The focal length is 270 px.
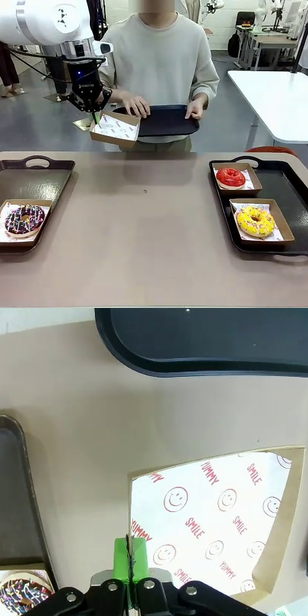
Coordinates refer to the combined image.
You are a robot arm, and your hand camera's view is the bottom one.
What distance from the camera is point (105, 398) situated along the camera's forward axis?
0.339m

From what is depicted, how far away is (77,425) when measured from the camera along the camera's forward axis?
13.41 inches

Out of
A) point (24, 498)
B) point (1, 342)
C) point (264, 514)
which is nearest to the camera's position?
point (264, 514)

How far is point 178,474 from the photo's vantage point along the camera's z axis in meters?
0.154

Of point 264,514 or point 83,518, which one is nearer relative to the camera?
point 264,514

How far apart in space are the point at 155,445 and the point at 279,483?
0.209m

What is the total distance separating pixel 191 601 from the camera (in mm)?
92

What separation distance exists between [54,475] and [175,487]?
0.804 feet

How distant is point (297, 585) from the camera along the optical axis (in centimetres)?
53.7

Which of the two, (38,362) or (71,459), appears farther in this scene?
(71,459)

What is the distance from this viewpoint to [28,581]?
353 mm

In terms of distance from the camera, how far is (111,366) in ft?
1.082

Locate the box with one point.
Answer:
(218, 516)

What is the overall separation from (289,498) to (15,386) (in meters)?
0.331

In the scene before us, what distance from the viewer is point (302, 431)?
420 millimetres

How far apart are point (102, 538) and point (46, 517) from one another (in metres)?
0.090

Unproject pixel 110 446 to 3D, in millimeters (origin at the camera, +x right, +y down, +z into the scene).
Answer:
(-58, -21, 358)

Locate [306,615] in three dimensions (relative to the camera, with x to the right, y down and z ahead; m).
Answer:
(0.489, 0.473, 0.659)
